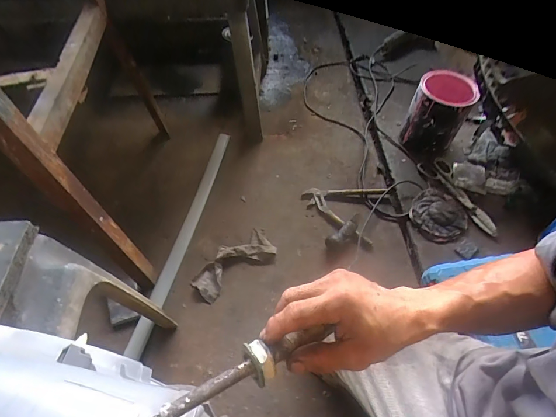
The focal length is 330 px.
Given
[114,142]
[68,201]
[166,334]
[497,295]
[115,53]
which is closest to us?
[497,295]

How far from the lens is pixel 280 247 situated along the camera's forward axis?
863 millimetres

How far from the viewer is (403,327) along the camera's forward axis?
0.281m

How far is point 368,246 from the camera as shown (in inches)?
33.28

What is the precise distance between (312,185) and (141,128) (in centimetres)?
60.0

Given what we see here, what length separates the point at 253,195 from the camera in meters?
0.959

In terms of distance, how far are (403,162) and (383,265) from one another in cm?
36.7

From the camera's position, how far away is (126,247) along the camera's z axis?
70.3 centimetres

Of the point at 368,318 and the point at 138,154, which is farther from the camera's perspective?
the point at 138,154

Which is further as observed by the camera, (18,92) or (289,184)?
(289,184)

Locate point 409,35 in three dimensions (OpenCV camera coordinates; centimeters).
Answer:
(50.6, -66.8, 128.8)

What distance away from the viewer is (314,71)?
131.2 cm

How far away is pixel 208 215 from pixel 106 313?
1.123ft

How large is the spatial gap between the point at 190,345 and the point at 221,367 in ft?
0.274

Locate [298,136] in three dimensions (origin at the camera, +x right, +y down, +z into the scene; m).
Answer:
(0.068, -0.233, 1.088)

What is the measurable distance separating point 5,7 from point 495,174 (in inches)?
54.62

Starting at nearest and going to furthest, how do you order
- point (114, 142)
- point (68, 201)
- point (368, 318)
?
point (368, 318) → point (68, 201) → point (114, 142)

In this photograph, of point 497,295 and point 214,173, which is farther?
point 214,173

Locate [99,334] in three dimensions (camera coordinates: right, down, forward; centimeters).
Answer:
(-38.5, 27.3, 72.0)

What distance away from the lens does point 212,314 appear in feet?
2.542

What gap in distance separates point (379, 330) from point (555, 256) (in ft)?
0.695

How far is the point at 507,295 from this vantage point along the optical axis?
13.15 inches

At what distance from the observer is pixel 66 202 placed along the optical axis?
0.565 metres
